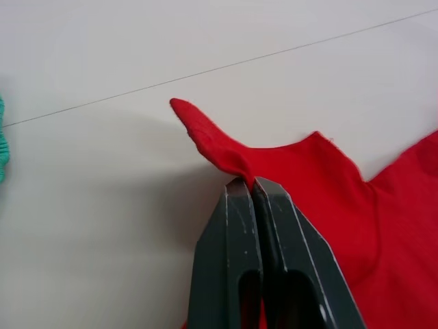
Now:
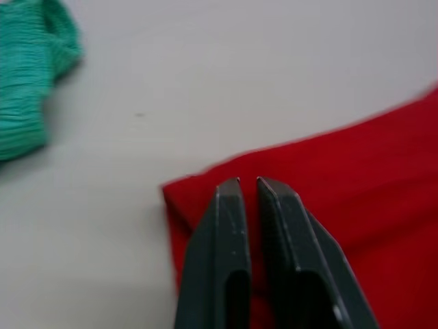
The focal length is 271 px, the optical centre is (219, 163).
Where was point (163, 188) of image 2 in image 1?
moved
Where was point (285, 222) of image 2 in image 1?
on the gripper
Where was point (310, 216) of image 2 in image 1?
on the gripper
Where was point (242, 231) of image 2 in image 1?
on the gripper
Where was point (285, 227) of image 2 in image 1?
on the gripper
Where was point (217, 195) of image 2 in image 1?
on the gripper
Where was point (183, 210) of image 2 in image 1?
moved
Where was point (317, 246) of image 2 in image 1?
on the gripper
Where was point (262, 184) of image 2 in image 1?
on the gripper
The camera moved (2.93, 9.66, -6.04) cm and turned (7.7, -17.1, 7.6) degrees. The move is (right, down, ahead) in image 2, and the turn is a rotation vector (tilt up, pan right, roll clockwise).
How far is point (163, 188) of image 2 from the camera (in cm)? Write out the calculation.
Match in image 1: it moved, so can't triangulate
Depth by eye ≈ 10.1 cm
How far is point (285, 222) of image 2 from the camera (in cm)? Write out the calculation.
Match in image 1: it moves with the camera, so can't triangulate
Depth by eye ≈ 6.5 cm
